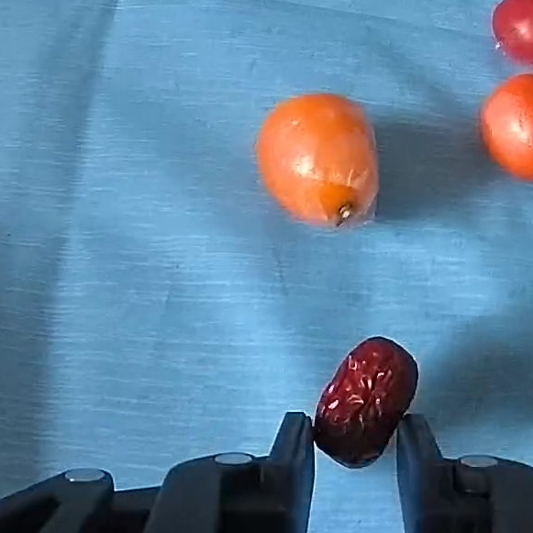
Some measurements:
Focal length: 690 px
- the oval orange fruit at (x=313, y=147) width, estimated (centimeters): 3
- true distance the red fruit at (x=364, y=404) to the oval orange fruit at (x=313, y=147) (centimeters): 8
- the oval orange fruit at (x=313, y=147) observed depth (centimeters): 19
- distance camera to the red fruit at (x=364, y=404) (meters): 0.14
